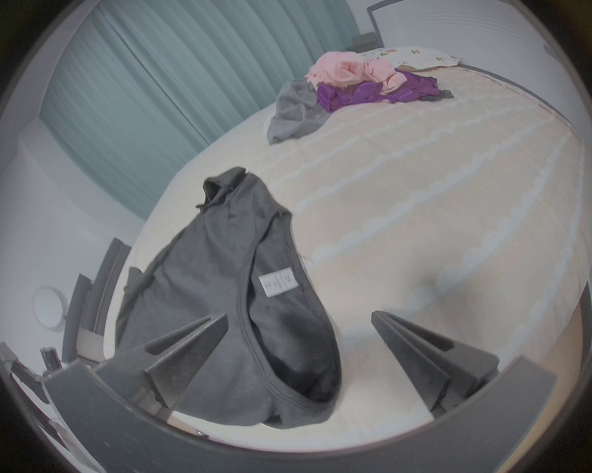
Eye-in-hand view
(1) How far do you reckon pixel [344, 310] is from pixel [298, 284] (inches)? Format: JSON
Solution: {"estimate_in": 1.9}
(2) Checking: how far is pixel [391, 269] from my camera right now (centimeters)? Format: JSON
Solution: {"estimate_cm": 11.8}
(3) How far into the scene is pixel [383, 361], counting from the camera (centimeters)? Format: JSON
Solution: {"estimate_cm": 8.7}
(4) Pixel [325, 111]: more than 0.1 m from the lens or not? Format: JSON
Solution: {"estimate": true}
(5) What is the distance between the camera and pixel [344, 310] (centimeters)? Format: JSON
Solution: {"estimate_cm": 11.9}
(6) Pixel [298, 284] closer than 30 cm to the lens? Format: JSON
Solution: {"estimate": true}
